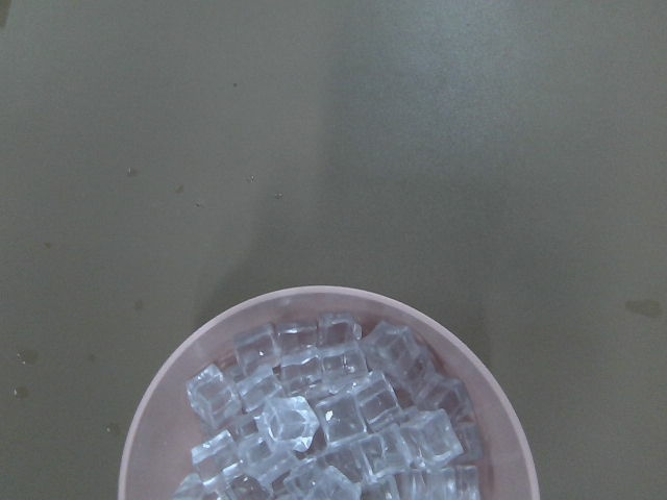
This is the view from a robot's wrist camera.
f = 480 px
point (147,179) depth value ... 36.6 centimeters.
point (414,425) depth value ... 25.9 centimeters.
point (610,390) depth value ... 30.7 centimeters.
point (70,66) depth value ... 38.7 centimeters.
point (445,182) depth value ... 33.7 centimeters.
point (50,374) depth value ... 35.6 centimeters.
